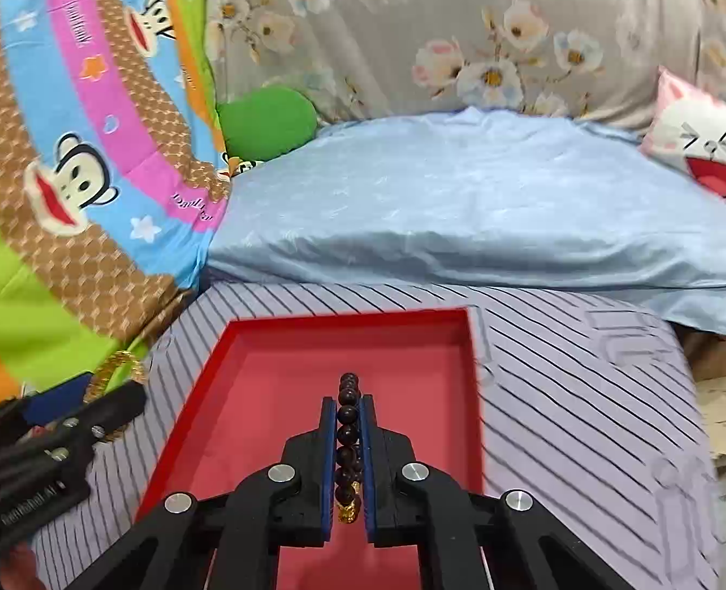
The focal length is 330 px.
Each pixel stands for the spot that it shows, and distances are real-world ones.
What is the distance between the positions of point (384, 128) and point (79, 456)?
3.575ft

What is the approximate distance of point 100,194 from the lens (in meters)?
0.456

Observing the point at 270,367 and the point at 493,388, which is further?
the point at 270,367

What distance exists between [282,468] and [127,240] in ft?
1.872

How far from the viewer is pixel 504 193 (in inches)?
19.83

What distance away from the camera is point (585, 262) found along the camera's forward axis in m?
0.379

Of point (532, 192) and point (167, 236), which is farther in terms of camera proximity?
point (167, 236)

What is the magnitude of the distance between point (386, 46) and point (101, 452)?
1218 mm

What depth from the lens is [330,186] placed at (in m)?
0.641

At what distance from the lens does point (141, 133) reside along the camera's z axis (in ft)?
1.817

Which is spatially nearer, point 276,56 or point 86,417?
point 86,417

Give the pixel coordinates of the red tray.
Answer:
[473, 394]

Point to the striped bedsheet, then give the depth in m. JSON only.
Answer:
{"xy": [590, 394], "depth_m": 0.237}

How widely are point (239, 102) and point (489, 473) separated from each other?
1.200 m

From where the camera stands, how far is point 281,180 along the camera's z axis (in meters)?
0.750

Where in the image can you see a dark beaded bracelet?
(349, 438)

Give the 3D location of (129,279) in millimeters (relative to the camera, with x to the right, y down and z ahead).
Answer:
(-391, -36, 465)

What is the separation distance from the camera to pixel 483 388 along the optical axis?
0.888 ft

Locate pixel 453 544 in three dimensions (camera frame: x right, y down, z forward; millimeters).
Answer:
(17, 44, 46)

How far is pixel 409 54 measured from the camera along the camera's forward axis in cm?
87.6
